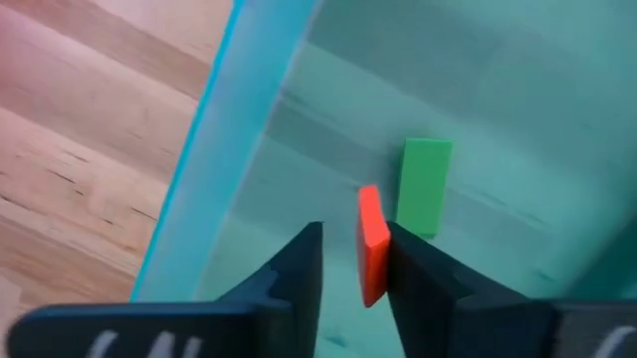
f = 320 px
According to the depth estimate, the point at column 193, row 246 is 0.166 meters from the camera.
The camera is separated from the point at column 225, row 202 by 0.158 meters.
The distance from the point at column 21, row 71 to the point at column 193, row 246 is 0.110 meters.
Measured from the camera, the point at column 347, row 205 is 0.155 meters away.
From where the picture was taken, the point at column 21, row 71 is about 0.143 meters away.
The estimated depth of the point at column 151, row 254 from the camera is 0.169 meters.
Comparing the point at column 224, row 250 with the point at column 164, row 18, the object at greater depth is the point at column 224, row 250.
